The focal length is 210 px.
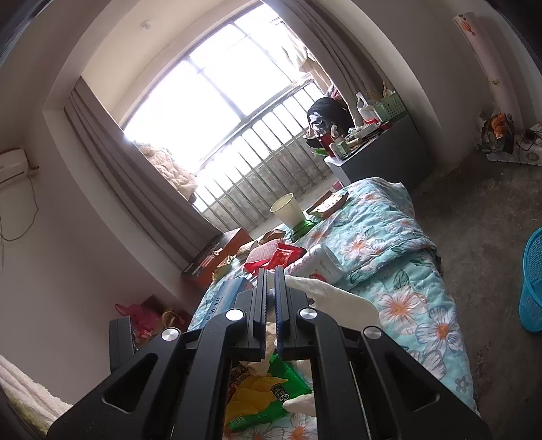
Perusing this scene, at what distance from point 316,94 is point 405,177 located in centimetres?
156.7

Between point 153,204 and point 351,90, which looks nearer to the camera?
point 351,90

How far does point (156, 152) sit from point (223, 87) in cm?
113.7

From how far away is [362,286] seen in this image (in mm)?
270

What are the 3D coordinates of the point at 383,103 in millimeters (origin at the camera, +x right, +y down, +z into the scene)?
(655, -687, 921)

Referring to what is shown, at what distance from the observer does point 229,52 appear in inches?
77.05

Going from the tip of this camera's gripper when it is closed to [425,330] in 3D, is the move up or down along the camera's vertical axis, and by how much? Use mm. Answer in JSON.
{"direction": "down", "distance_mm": 76}

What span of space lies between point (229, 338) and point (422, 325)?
0.21 meters

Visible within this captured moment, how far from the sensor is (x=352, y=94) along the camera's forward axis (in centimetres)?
111.0

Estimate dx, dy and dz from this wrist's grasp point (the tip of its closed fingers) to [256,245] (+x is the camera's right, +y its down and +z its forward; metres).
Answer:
(-0.038, 0.031, 0.508)

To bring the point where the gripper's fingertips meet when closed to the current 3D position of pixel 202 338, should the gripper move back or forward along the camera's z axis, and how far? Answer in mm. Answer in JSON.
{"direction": "back", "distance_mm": 65}

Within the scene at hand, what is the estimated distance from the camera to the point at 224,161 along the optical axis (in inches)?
95.47

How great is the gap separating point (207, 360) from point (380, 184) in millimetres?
584

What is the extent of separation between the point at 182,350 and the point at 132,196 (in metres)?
1.72

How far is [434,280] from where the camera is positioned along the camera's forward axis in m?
0.19

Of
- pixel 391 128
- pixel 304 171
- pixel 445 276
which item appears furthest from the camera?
pixel 304 171

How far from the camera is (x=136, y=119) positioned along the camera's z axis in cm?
231.3

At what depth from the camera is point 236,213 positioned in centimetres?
271.0

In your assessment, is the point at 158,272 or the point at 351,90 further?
the point at 158,272

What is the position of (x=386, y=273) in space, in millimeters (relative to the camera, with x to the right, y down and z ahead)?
(164, 70, 255)

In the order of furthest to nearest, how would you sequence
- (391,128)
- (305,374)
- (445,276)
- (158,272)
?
(158,272) → (391,128) → (445,276) → (305,374)

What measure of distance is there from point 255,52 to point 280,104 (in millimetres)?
846

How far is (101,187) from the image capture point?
1241 millimetres

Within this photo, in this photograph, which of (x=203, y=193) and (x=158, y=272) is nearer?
(x=158, y=272)

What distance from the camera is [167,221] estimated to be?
1.55 meters

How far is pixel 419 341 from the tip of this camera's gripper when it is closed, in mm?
176

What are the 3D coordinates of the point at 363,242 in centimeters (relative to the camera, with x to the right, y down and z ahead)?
(15.9, 3.3, 32.7)
